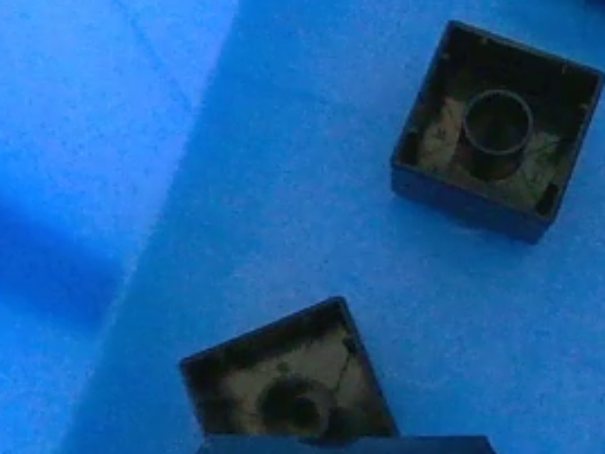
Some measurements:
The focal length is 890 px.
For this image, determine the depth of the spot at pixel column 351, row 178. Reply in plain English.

The spot at pixel column 351, row 178 has a depth from the camera of 7.3 inches.

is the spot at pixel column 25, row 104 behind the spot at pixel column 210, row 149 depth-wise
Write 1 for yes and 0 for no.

0

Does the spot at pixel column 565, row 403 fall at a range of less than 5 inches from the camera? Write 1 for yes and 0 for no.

0

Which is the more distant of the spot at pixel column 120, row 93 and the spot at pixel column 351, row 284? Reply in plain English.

Comparing the spot at pixel column 120, row 93 with the spot at pixel column 351, row 284, the object at greater depth is the spot at pixel column 351, row 284.

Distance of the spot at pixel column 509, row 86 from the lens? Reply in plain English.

In camera coordinates, the spot at pixel column 509, row 86 has a depth of 6.8 inches.

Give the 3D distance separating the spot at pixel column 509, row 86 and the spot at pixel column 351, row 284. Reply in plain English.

The spot at pixel column 509, row 86 and the spot at pixel column 351, row 284 are 2.0 inches apart.

